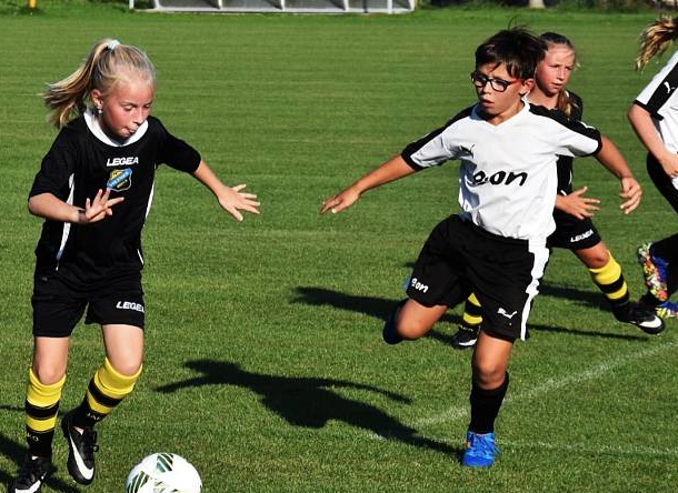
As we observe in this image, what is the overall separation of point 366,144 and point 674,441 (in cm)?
2169

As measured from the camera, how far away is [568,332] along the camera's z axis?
61.1ft

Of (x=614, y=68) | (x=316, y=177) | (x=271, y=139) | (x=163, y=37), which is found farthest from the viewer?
(x=163, y=37)

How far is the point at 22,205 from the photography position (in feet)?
87.4

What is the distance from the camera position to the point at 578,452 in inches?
533

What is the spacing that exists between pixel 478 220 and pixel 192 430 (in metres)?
1.78

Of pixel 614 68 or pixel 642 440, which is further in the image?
pixel 614 68

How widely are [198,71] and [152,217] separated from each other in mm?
26750

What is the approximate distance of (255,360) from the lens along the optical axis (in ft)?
55.0

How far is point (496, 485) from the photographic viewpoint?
1255 cm

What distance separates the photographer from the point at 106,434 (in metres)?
13.7

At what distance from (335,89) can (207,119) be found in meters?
8.07

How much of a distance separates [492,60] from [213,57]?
46157mm

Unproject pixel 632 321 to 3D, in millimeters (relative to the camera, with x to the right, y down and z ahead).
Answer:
(1880, 480, 18617)

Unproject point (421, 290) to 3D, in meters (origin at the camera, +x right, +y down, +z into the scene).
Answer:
(0.39, 0.21, 13.61)

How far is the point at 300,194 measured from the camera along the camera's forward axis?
28.4 metres

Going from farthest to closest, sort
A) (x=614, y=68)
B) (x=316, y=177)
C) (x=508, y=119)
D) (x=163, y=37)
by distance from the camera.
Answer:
1. (x=163, y=37)
2. (x=614, y=68)
3. (x=316, y=177)
4. (x=508, y=119)

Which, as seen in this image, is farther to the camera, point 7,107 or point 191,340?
point 7,107

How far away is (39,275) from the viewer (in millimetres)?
12029

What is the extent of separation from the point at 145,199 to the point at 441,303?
78.5 inches

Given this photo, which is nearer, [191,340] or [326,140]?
[191,340]

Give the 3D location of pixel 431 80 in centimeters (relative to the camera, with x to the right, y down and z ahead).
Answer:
(162, -290, 5086)

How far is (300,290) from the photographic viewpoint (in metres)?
20.6
